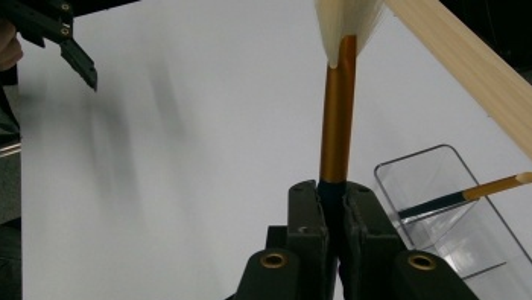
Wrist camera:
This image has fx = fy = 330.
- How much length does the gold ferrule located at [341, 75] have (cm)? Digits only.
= 3.8
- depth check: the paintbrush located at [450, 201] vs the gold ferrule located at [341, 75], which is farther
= paintbrush
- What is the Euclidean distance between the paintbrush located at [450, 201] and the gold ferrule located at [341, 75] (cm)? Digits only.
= 17.3
